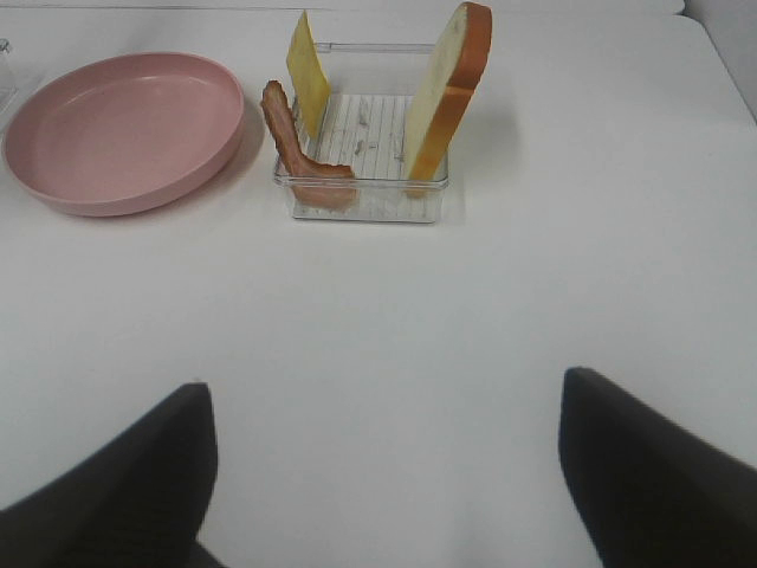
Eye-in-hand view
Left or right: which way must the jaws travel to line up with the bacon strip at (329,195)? Should be left.
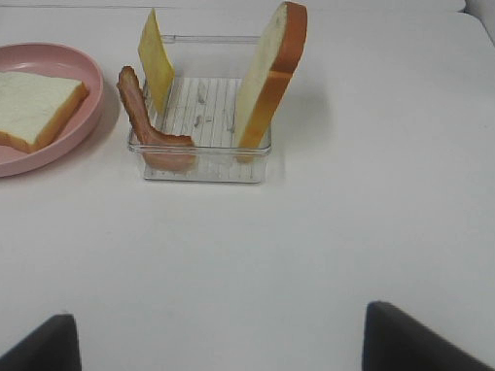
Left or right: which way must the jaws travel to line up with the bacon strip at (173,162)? Should be left.
